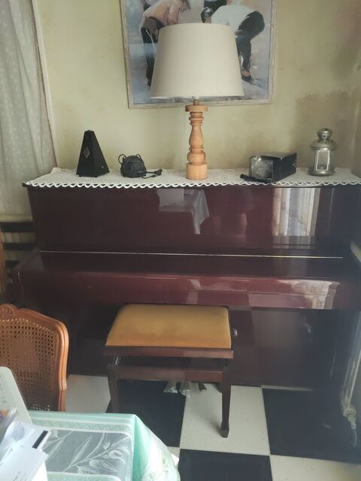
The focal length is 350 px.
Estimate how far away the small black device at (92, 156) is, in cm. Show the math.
Edge pixels: (91, 130), (91, 177)
Actual span ≈ 23.6 cm
Span in the image = 177 - 130 = 47 px
Depth = focal length * actual span / span in the image = 350 * 23.6 / 47 = 175.7 cm
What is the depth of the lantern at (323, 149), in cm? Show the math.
Edge pixels: (325, 128), (320, 176)
Actual span ≈ 22.7 cm
Span in the image = sqrt((325 - 320)^2 + (176 - 128)^2) = 48 px
Depth = focal length * actual span / span in the image = 350 * 22.7 / 48 = 165.5 cm
